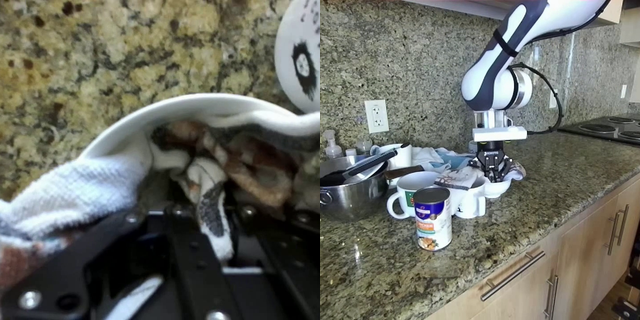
[request] Give me the depth of the surface at [18, 76]. Answer in centimeters. Round it. Say it as you would aloud.
[reply] seventeen centimetres
[request] What's the length of the vector from the surface at [184, 86] to the towel at [208, 173]? Answer in centimeters. Round it. Say it as you would aloud.
[reply] six centimetres
[request] Tell me the distance from the camera to the towel at [208, 173]. Answer in centimeters. Round it. Say it as you would aloud.
[reply] fifteen centimetres
[request] Range to the surface at [243, 264]? Answer in centimeters. Round it. Say it as you would aloud.
[reply] eleven centimetres
[request] From where this photo was taken, how far away is the surface at [184, 86]? Answer in centimeters. Round it. Say it as you would aloud.
[reply] eighteen centimetres
